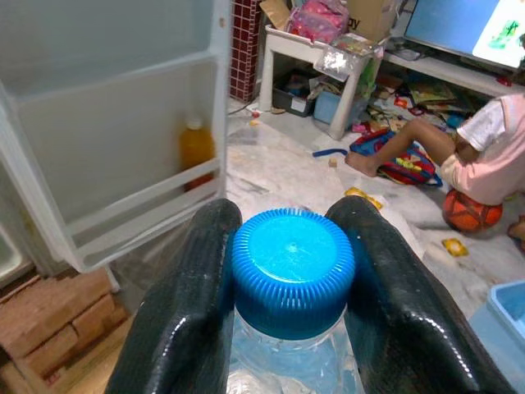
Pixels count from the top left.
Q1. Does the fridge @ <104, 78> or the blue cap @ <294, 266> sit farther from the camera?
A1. fridge

